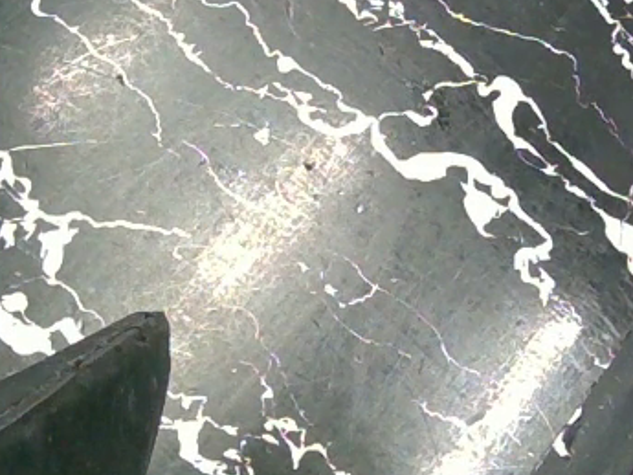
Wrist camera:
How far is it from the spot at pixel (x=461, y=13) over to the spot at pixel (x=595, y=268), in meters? 0.122
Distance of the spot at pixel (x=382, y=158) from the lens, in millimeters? 317
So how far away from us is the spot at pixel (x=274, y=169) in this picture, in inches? 12.3
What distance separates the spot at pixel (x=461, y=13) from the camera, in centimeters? 33.5
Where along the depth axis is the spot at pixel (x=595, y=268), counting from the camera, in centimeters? 31.2
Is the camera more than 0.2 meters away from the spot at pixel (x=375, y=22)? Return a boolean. true
